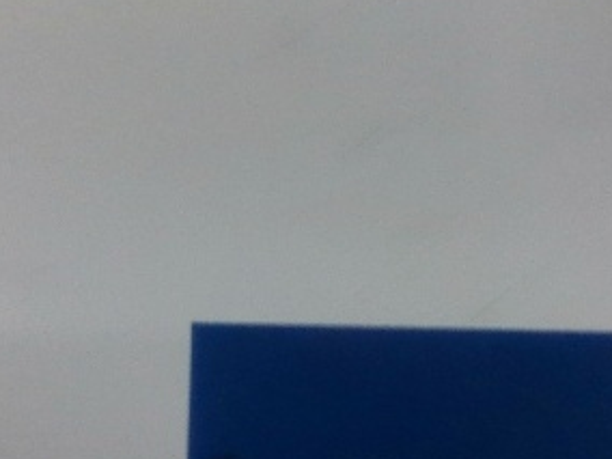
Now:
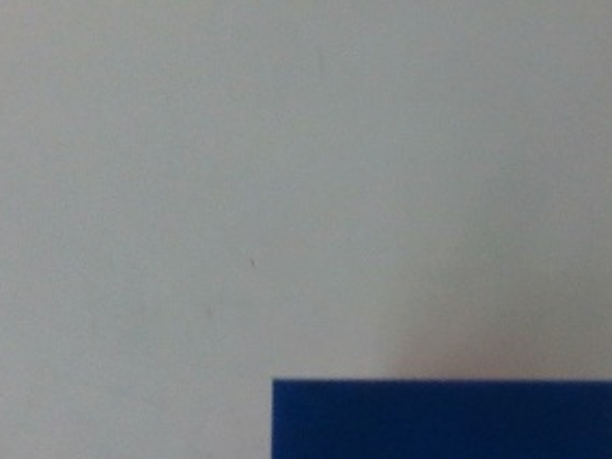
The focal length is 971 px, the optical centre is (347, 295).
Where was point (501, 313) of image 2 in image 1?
out of view
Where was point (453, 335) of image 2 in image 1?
out of view
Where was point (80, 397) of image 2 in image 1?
out of view
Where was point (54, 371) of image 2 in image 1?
out of view
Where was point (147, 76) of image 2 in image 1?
out of view
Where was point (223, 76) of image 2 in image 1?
out of view
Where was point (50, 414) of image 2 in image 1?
out of view
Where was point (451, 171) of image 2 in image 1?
out of view
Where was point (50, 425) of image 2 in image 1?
out of view
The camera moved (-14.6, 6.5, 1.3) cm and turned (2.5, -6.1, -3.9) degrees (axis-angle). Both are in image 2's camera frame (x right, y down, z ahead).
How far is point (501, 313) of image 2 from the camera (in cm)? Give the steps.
In image 1: out of view, so can't triangulate
Estimated depth ≈ 26.3 cm
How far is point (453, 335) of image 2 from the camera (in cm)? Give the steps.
In image 1: out of view, so can't triangulate
Estimated depth ≈ 26.3 cm
